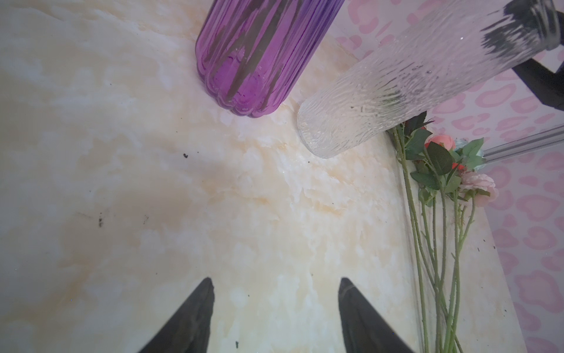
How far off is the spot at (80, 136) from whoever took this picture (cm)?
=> 14.5 centimetres
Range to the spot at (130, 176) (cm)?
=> 15.4 centimetres
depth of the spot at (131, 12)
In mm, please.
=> 193 millimetres
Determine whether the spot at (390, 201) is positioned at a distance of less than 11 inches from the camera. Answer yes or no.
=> no
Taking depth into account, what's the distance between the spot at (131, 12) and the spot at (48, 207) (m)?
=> 0.181 metres
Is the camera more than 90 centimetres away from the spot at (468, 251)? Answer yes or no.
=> no
